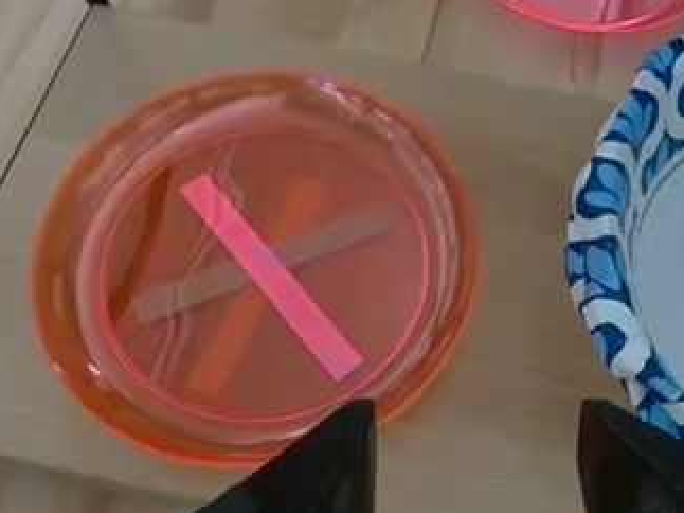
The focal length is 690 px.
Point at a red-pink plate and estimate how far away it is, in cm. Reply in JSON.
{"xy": [257, 259], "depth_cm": 25.3}
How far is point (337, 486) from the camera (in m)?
0.075
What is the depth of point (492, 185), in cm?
27.5
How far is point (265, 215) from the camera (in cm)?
26.0
